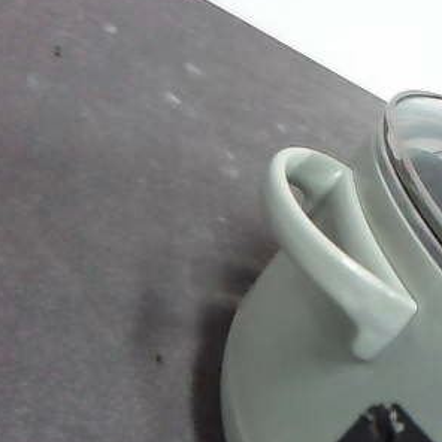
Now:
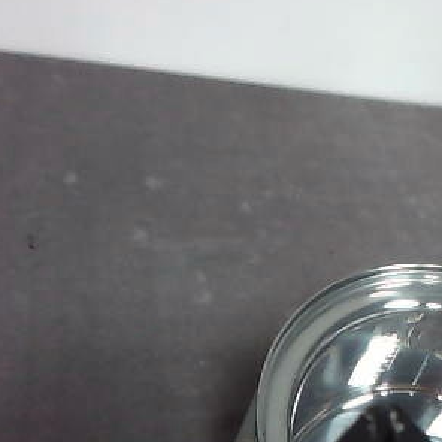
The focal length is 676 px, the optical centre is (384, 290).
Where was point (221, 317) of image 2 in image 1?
[247, 193]
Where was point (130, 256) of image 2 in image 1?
[159, 107]
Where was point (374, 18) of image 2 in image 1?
[428, 31]
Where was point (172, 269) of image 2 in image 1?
[201, 136]
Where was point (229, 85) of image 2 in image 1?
[273, 43]
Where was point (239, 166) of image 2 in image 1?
[277, 97]
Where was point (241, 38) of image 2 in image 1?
[300, 2]
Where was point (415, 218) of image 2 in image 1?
out of view
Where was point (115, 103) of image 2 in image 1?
[164, 3]
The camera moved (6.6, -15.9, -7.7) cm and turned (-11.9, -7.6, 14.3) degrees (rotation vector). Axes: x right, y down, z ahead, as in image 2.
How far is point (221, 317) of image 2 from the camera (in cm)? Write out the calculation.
Same point in image 1: (247, 193)
Lens distortion: small
Corrected for the turn = (247, 193) rotated by (11.9, 7.6, -14.3) degrees = (296, 76)
Disparity in y = 76 - 317 = -241 px
Pixels from centre = 76 - 290 = -214 px
Depth = (focal length * move down - pixels from centre * move ahead) / disparity = (676 * (-15.9) - (-214) * (-7.7)) / (-241) = (-10748.4 - 1647.8) / (-241) = -12396.2 / (-241) = 51.4 cm
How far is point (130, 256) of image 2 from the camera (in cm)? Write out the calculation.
Same point in image 1: (159, 107)
Lens distortion: small
Corrected for the turn = (159, 107) rotated by (11.9, 7.6, -14.3) degrees = (185, 12)
Disparity in y = 12 - 256 = -244 px
Pixels from centre = 12 - 290 = -278 px
Depth = (focal length * move down - pixels from centre * move ahead) / disparity = (676 * (-15.9) - (-278) * (-7.7)) / (-244) = (-10748.4 - 2140.6) / (-244) = -12889 / (-244) = 52.8 cm
